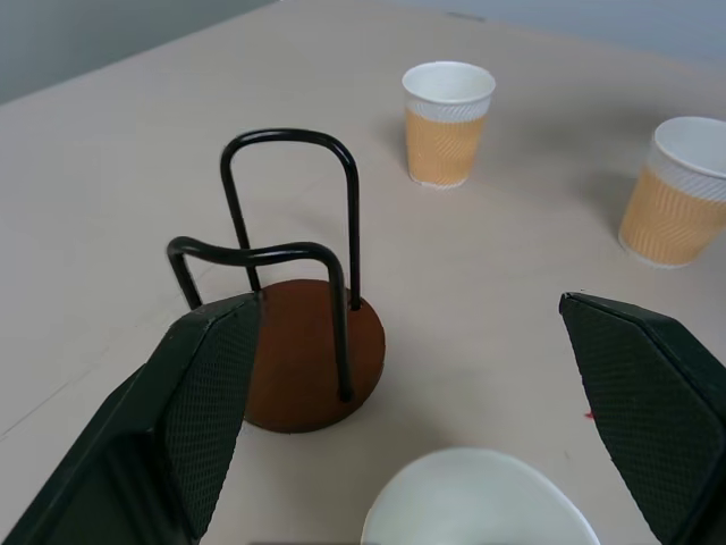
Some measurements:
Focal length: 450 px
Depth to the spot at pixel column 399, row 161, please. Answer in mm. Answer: The depth is 409 millimeters.
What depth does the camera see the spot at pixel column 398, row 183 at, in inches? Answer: Approximately 15.3 inches.
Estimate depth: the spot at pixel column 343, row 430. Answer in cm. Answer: Its depth is about 23.7 centimeters.
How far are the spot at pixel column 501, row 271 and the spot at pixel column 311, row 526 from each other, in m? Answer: That's roughly 0.202 meters.
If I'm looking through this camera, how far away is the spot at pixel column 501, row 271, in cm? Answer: About 31.5 centimeters from the camera.
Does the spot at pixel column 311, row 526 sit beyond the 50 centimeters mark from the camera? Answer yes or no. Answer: No
